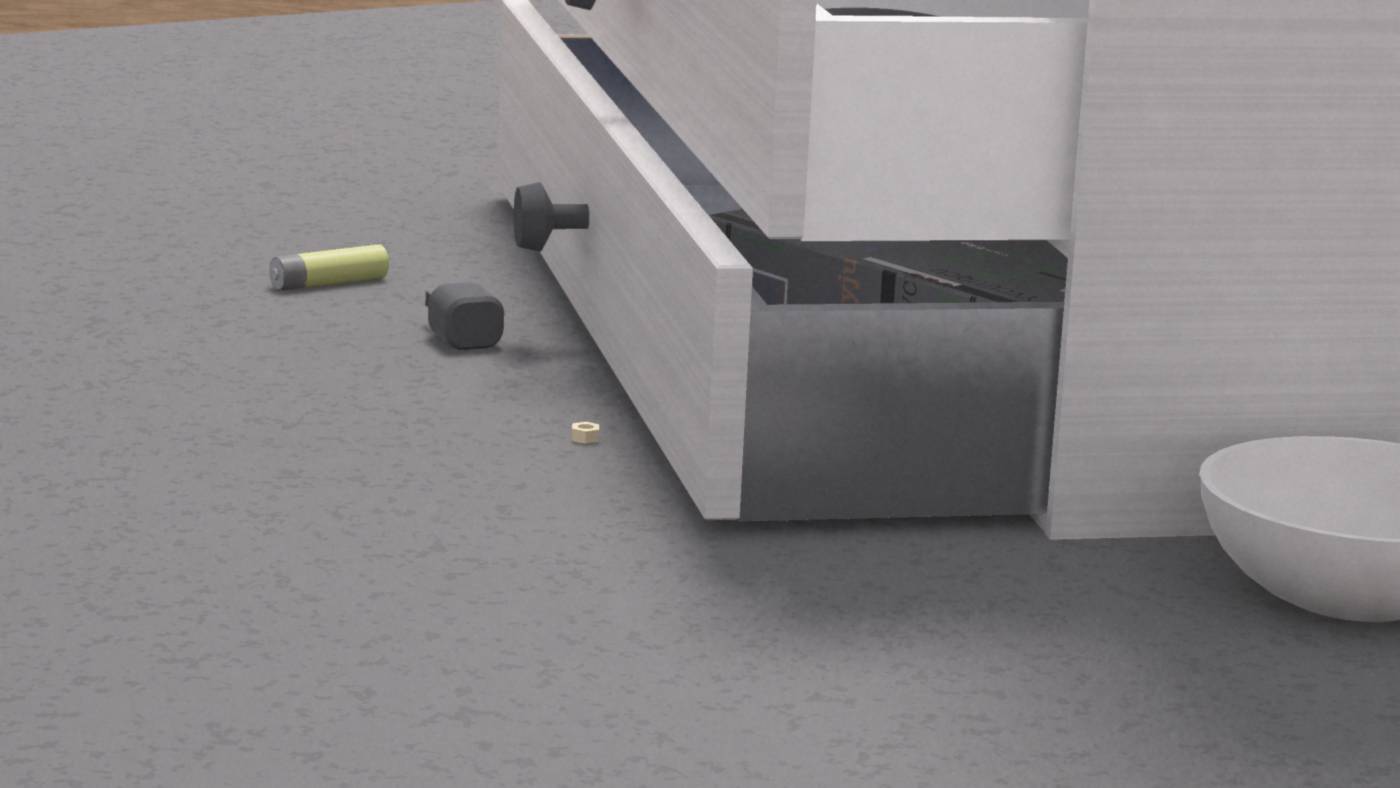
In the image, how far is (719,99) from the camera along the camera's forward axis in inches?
44.92

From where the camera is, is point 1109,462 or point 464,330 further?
point 464,330

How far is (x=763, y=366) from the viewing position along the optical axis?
1088mm

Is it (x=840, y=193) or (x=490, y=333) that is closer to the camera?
(x=840, y=193)

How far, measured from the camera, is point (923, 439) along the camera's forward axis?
1107 mm

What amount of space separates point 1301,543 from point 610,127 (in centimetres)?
35.9

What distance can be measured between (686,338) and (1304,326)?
210 millimetres

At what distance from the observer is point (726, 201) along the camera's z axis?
4.999 ft

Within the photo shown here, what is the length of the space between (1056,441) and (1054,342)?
0.110ft

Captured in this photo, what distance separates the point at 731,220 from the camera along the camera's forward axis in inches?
47.83

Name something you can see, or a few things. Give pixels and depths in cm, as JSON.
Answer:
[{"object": "battery", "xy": [328, 267], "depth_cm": 137.6}]

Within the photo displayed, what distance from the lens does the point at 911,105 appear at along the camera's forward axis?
1071mm

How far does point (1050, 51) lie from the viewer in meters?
1.075

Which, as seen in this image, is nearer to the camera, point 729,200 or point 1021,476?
point 1021,476

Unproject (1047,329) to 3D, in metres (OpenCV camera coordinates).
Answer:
(0.117, -0.022, 1.105)

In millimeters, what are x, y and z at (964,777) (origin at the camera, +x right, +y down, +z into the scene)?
(74, 108, 920)

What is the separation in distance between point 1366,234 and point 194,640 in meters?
0.416

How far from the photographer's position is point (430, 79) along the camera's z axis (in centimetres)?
179.8
